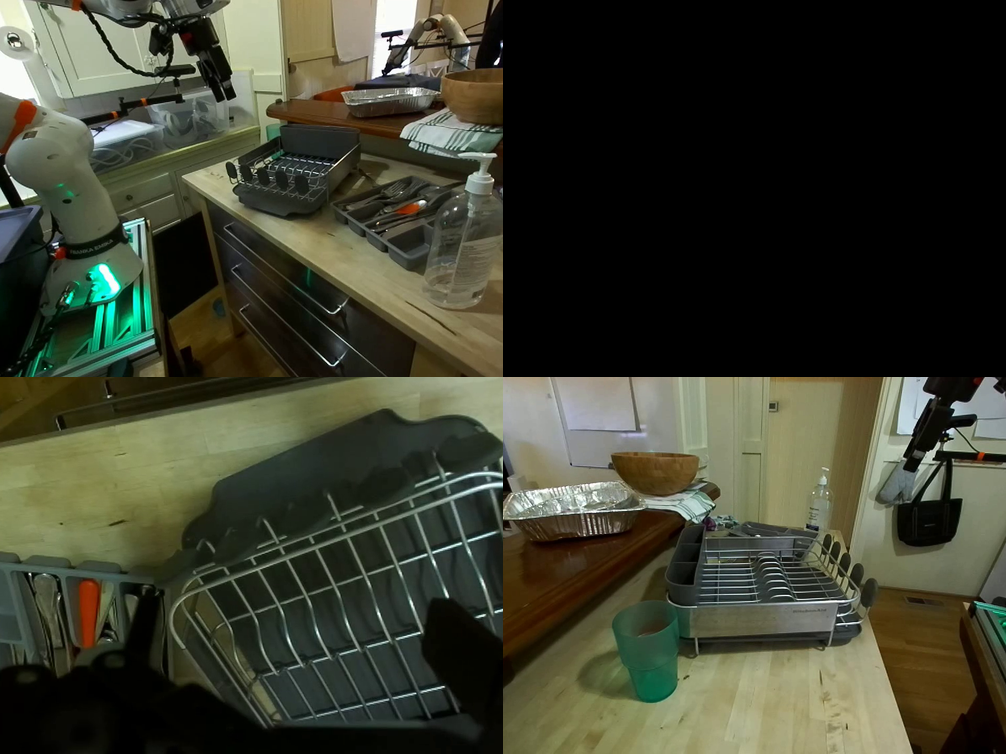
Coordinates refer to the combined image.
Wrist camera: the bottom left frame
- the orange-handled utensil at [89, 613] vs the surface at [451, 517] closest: The surface at [451, 517]
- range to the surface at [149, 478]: 49.9 centimeters
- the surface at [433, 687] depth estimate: 56.1 centimeters
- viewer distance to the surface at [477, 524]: 46.9 centimeters
